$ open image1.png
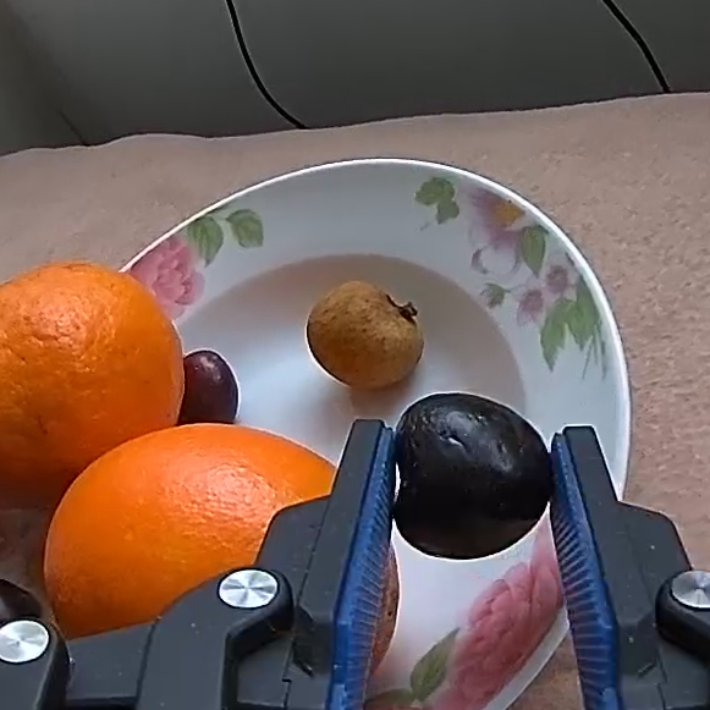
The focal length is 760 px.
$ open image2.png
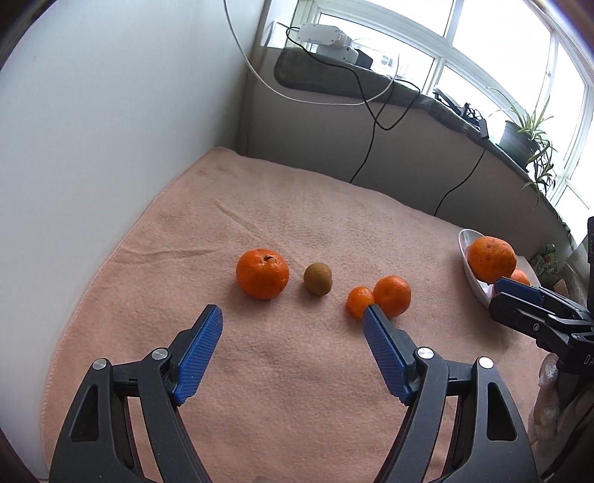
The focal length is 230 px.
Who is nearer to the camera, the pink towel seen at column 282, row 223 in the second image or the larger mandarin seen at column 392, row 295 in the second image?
Depth-wise, of the pink towel seen at column 282, row 223 in the second image and the larger mandarin seen at column 392, row 295 in the second image, the nearer is the larger mandarin.
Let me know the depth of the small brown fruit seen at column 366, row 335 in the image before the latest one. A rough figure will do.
The photo places the small brown fruit seen at column 366, row 335 in the image before the latest one at a depth of 0.19 m.
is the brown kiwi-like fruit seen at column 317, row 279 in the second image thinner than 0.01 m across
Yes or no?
no
